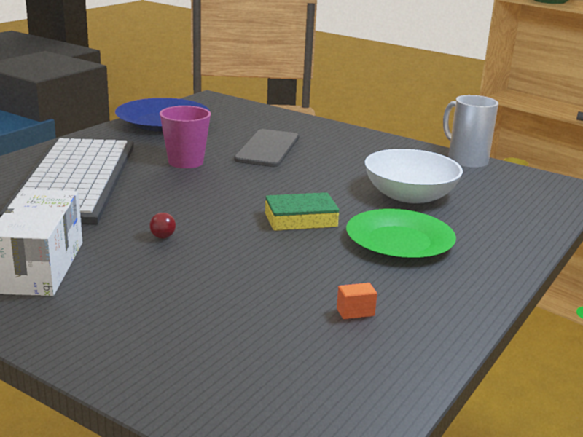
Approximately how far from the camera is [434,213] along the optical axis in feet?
3.660

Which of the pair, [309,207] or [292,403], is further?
[309,207]

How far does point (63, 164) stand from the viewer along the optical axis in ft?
3.864

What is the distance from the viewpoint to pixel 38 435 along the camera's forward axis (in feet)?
5.920

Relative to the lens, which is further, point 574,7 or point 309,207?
point 574,7

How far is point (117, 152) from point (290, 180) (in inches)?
11.13

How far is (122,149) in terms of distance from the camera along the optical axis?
4.105 ft

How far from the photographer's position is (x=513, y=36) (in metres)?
2.399

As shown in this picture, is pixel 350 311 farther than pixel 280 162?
No

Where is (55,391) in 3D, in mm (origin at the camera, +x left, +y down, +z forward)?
(221, 162, 718)

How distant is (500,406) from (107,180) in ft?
4.227

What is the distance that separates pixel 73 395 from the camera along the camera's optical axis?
2.323 ft

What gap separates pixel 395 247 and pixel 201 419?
407mm

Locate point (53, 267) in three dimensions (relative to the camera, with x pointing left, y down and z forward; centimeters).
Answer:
(26.5, 5.5, 85.7)

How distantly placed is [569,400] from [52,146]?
4.846ft

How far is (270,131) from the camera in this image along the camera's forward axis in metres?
1.392

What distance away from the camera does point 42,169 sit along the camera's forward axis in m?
1.155
